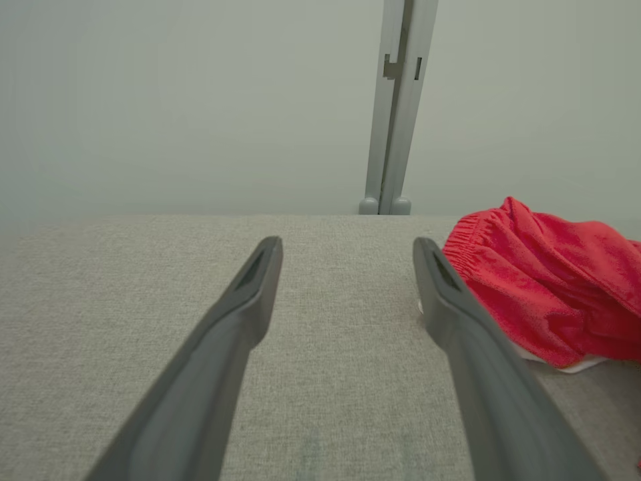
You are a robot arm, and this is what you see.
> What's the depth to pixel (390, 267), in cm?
Approximately 28 cm.
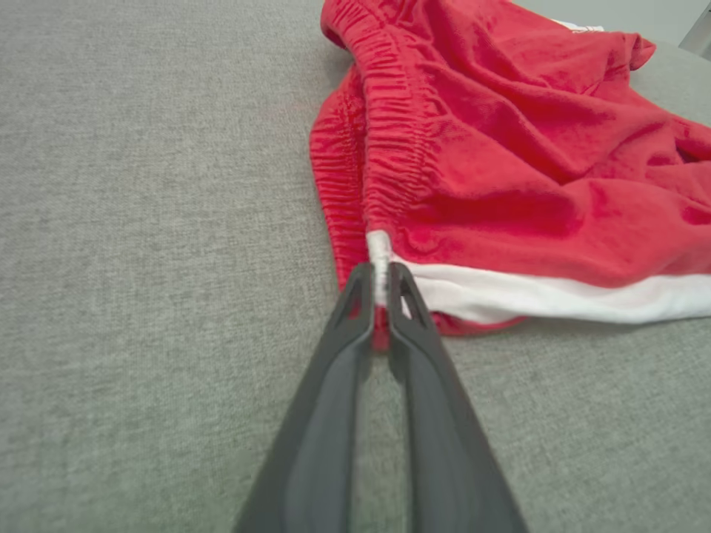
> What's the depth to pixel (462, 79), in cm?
Approximately 13 cm.
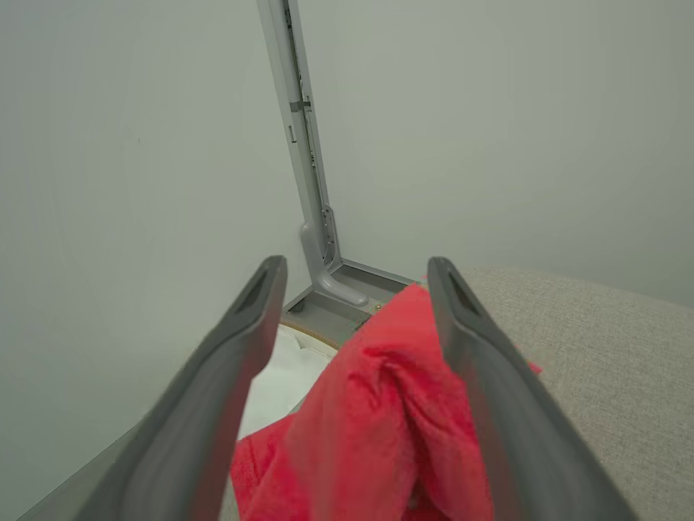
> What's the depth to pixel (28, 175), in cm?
Approximately 40 cm.
